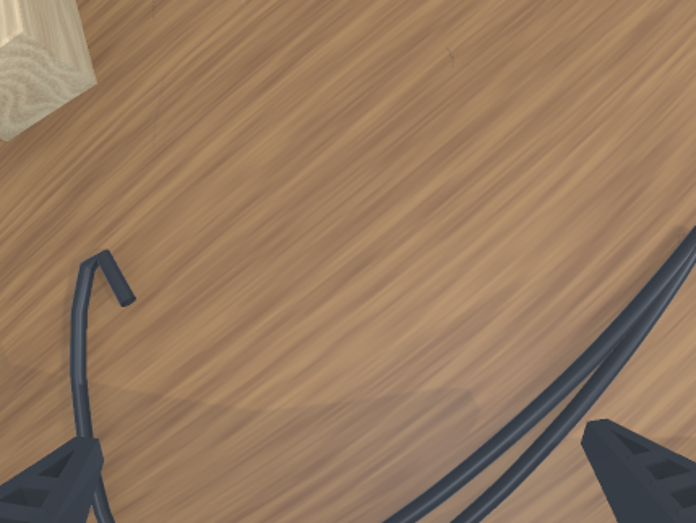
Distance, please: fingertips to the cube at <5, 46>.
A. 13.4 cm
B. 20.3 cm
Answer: A. 13.4 cm
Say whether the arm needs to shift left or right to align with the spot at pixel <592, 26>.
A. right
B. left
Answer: A. right
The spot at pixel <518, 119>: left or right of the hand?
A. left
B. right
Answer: B. right
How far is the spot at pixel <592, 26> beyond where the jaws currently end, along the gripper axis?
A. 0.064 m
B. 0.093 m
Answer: A. 0.064 m
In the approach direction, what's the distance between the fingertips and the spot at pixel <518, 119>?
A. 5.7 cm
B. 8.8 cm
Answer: A. 5.7 cm
